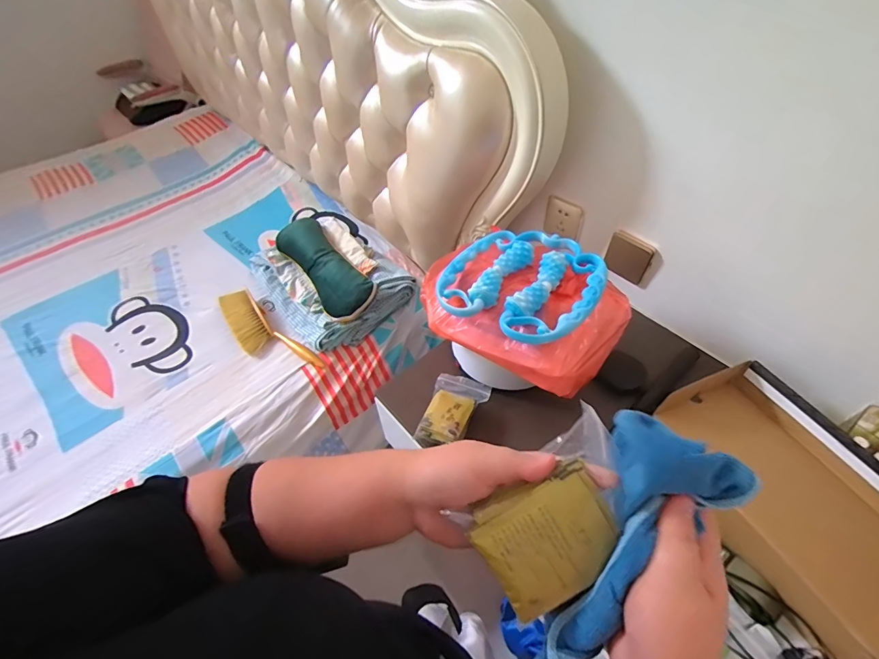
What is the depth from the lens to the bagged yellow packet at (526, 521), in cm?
26.6
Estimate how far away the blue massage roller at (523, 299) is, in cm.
63.0
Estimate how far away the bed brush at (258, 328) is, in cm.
106.9
